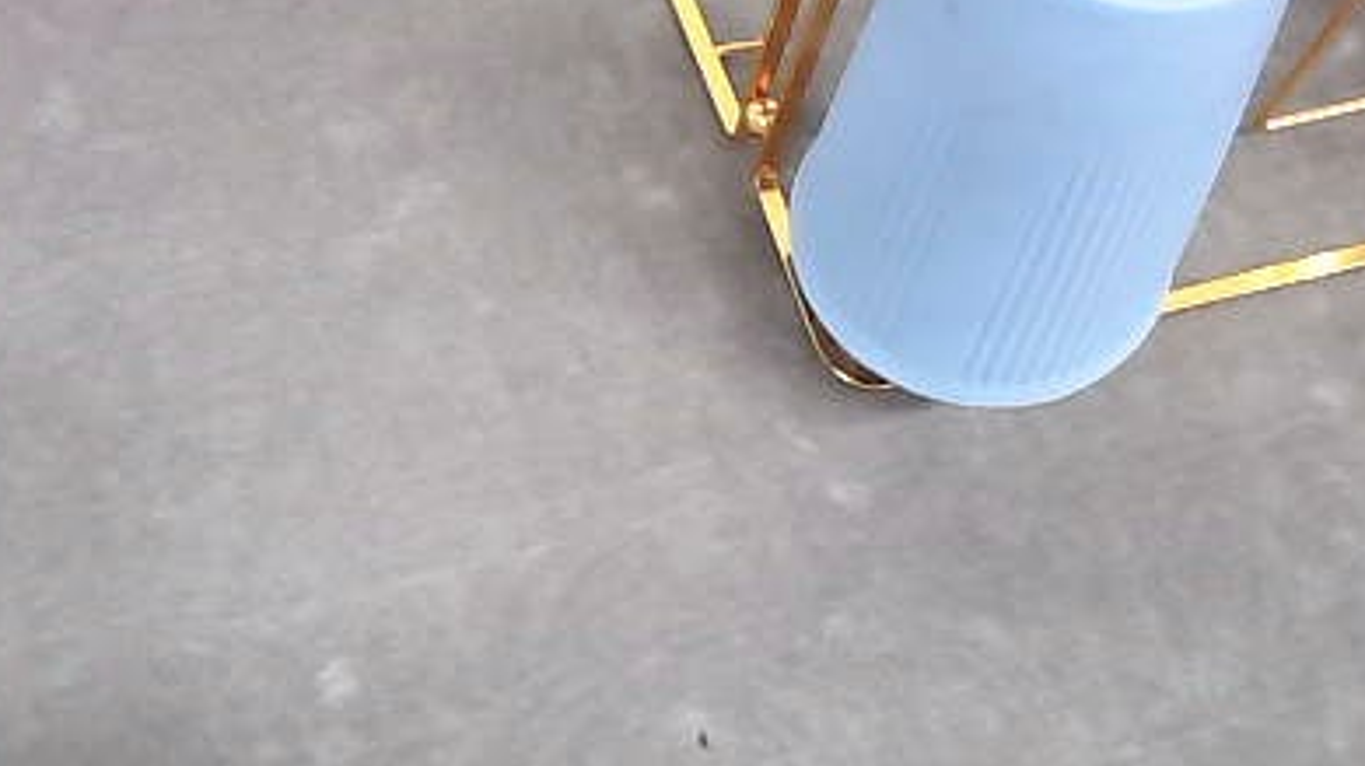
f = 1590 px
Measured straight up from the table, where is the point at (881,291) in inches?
about 2.4 in
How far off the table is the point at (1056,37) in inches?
about 5.5 in
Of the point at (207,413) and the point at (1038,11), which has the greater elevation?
the point at (1038,11)
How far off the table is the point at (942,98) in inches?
about 4.5 in
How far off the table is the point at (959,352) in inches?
about 2.2 in
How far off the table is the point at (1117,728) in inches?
about 0.0 in
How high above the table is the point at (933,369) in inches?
about 1.9 in
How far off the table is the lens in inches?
about 13.2 in
